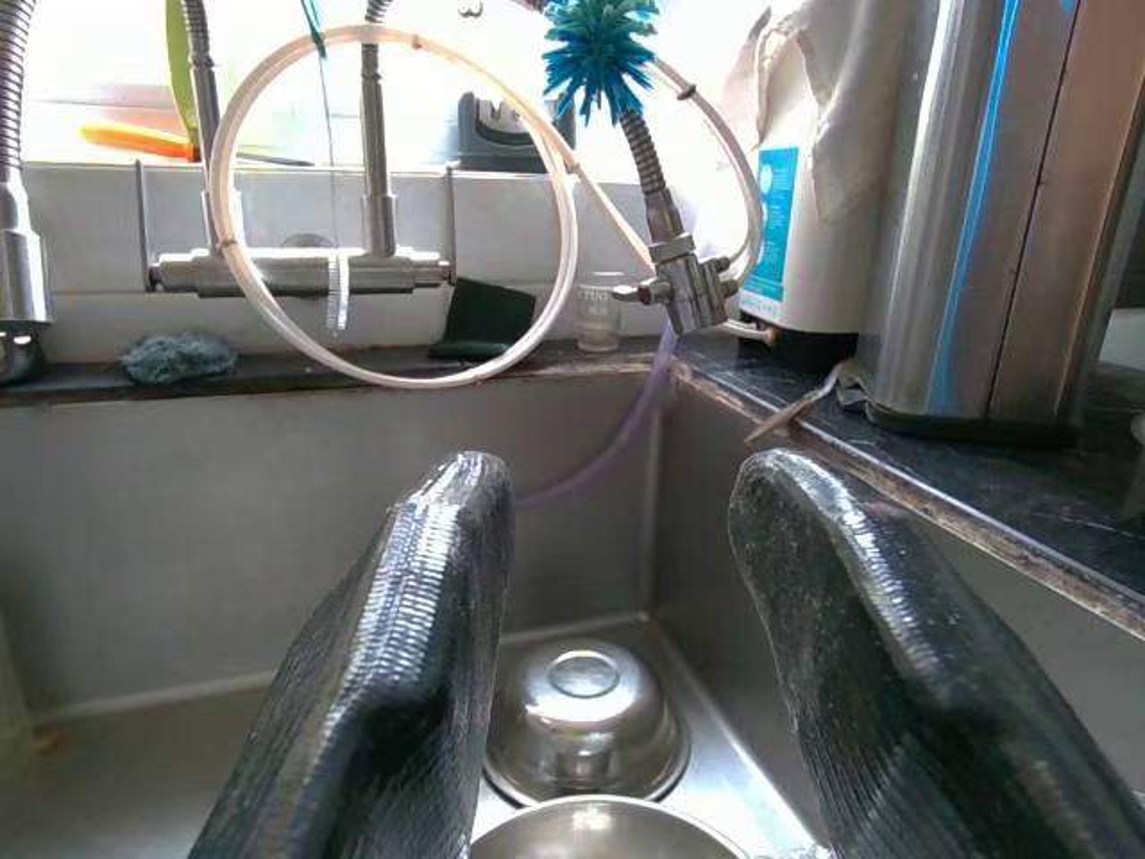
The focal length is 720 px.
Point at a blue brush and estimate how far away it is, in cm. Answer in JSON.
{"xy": [598, 58], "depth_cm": 34.4}
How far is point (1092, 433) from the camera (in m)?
0.39
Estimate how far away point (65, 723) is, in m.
0.48
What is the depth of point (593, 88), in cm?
34.7
